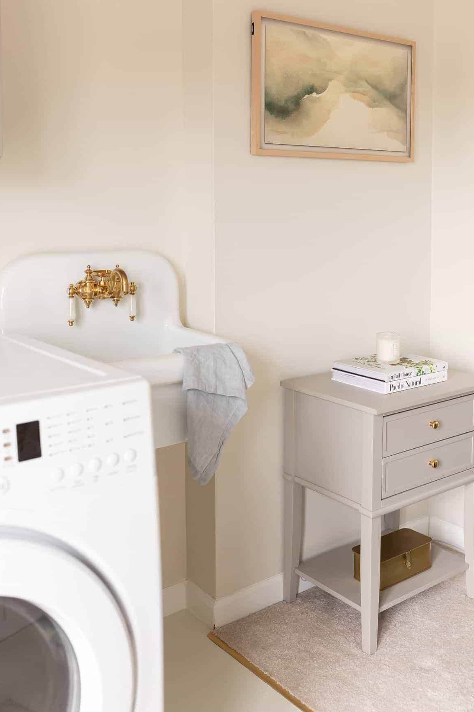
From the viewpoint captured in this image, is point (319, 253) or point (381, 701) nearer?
point (381, 701)

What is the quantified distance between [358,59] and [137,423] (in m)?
1.55

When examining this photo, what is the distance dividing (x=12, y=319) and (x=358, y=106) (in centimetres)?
125

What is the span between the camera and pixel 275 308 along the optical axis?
2074mm

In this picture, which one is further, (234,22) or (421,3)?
(421,3)

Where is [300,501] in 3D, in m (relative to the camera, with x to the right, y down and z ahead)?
(0.19, 0.45, 2.15)

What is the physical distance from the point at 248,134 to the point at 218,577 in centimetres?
127

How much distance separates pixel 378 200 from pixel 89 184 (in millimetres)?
958

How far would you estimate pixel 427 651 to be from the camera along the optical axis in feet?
6.37

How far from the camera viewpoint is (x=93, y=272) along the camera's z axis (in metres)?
1.81

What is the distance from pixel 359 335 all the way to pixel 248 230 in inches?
22.4

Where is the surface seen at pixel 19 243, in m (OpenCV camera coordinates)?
(-0.55, -0.28, 1.76)

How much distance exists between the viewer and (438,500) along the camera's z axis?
8.50 ft

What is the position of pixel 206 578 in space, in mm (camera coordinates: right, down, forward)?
(-92, 666, 2097)

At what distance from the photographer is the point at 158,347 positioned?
1.98 metres

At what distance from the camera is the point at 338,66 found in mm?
2104

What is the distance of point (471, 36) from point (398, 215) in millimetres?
622

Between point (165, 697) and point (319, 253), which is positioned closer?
point (165, 697)

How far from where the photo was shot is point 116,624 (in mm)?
1073

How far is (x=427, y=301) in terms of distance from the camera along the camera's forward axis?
99.5 inches

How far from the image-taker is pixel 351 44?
213 centimetres
